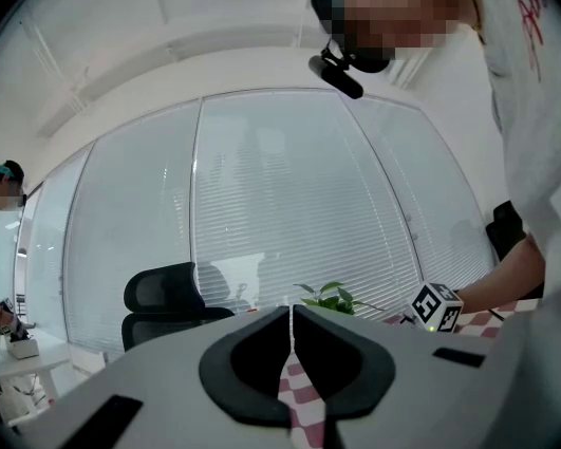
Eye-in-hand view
### How much distance separates the camera from the spot at pixel <429, 259>?
approx. 69.4 centimetres

### Between the spot at pixel <183, 204> and the spot at pixel <367, 95>, which is at greater depth?
the spot at pixel <367, 95>

### How far away does the spot at pixel <332, 125> sit from the point where this was shot?
approx. 96.4 centimetres

### Can you tell how far the spot at pixel <314, 230> is from the camera?
approx. 72.1 centimetres

